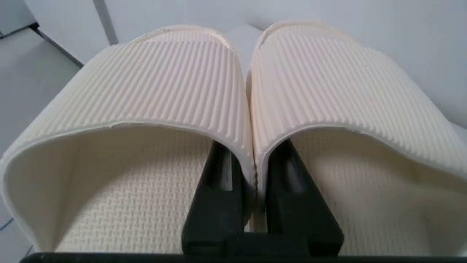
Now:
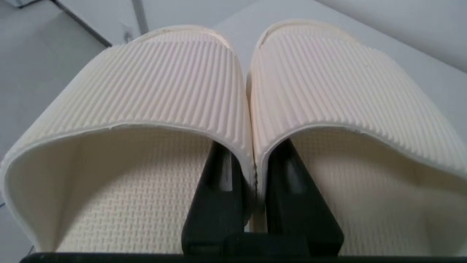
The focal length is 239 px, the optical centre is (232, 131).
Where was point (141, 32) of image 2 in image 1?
hidden
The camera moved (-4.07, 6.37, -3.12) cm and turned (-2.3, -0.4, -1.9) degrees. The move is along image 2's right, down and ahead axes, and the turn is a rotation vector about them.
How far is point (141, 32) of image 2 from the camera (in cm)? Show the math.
Same point in image 1: hidden, so can't triangulate
Estimated depth: about 75.3 cm
